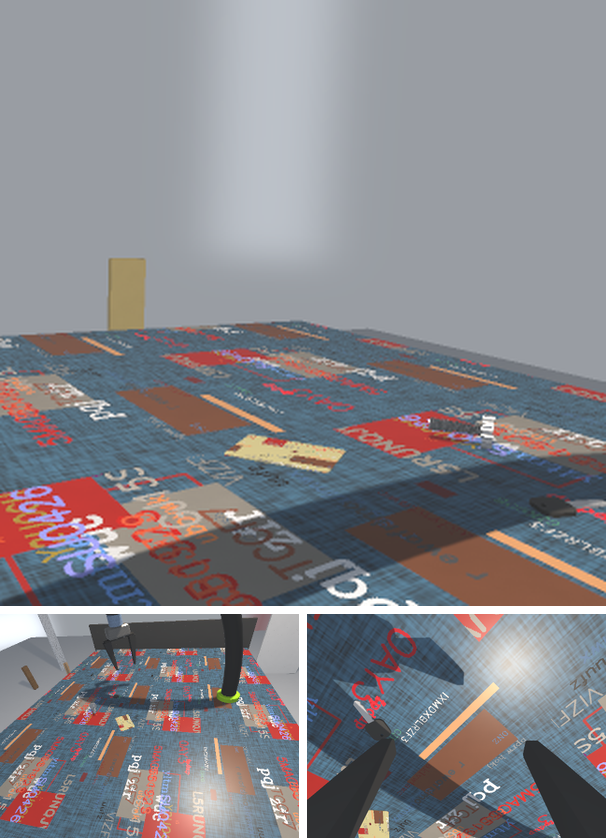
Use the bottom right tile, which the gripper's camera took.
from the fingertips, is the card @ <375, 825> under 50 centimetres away yes
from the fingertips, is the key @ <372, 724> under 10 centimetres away no
